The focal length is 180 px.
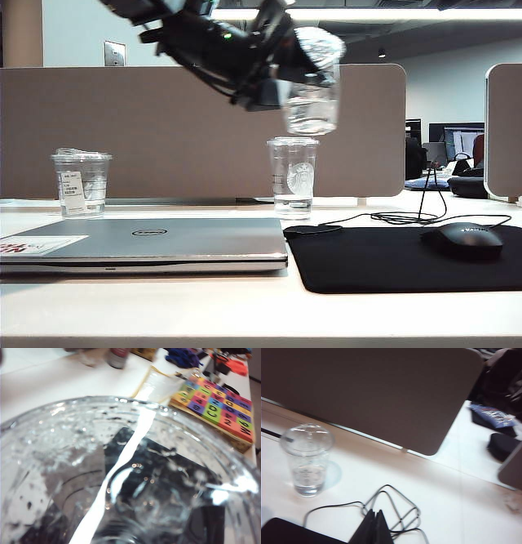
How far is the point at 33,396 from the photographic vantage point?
453 mm

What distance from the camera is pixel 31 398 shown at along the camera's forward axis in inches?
17.53

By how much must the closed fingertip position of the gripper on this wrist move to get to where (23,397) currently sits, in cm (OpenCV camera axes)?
(-25.2, -15.4, 34.5)

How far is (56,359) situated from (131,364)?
29.9 cm

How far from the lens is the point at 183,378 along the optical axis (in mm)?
812

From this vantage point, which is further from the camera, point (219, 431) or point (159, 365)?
point (159, 365)

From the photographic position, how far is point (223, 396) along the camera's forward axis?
69.4 cm

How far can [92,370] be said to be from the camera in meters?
0.640

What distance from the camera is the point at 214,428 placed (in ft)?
1.777

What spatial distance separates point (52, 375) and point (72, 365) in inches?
4.16

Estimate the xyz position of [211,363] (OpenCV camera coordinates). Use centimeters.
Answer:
(38.1, -40.9, 92.0)

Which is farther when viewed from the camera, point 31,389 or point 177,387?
point 177,387

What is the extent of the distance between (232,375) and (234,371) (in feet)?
0.352

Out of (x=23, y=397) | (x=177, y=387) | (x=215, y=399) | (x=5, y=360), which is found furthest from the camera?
(x=177, y=387)

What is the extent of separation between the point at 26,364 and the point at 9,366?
1.82 inches

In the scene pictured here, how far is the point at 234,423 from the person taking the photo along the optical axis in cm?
56.3

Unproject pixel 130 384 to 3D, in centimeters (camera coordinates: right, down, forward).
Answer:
(-1.3, -21.5, 64.7)

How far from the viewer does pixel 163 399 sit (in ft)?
2.105

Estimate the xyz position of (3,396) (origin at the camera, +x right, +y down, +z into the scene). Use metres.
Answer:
(-0.298, -0.115, 0.422)

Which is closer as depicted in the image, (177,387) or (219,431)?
(219,431)

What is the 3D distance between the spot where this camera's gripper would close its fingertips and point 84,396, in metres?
0.478

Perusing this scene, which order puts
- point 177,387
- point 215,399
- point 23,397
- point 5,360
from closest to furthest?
point 23,397
point 5,360
point 215,399
point 177,387

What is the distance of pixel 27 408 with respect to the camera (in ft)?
1.370

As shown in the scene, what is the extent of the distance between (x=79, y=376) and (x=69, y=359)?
0.377ft

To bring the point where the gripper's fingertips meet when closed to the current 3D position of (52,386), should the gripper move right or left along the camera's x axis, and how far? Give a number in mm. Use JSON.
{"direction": "left", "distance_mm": 210}

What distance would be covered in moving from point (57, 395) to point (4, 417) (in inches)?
5.60
